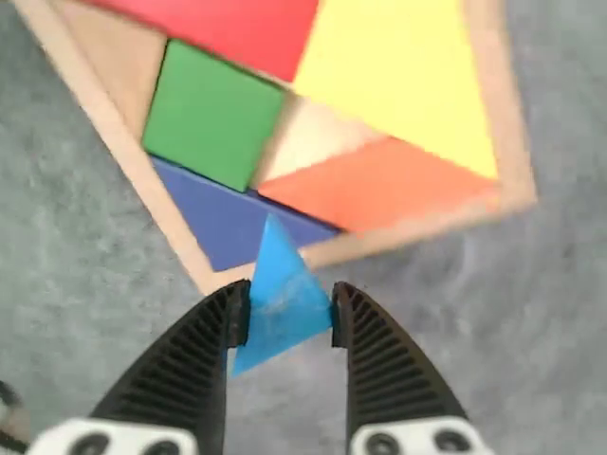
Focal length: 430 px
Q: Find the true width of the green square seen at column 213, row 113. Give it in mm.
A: 35 millimeters.
